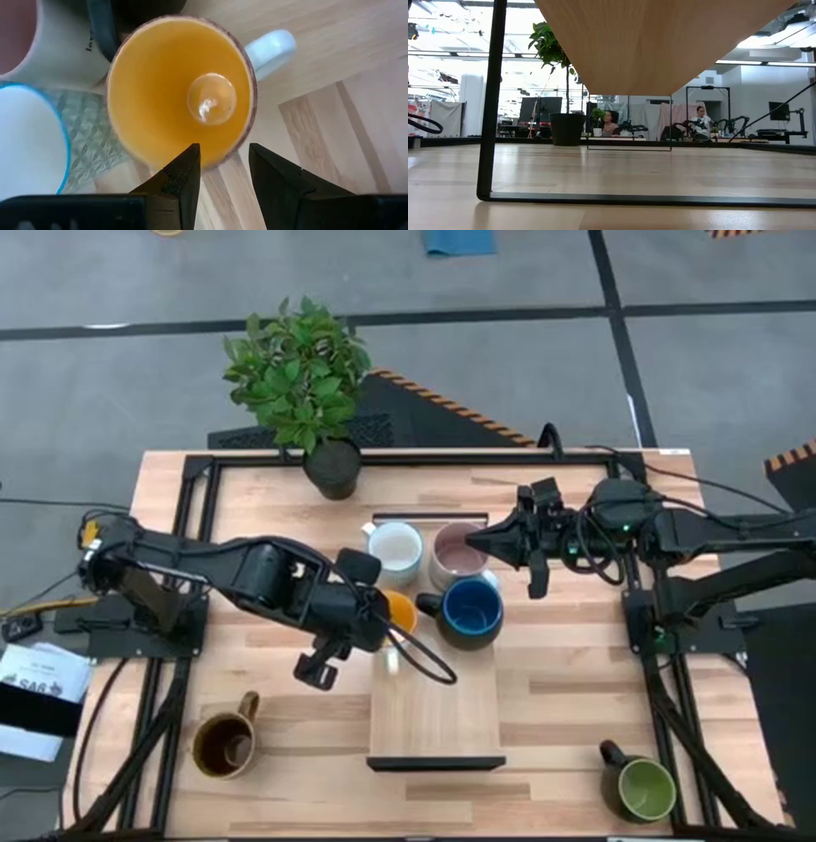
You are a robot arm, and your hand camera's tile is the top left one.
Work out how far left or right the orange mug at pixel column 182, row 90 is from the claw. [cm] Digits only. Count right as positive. -3
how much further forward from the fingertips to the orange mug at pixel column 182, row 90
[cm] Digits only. 6
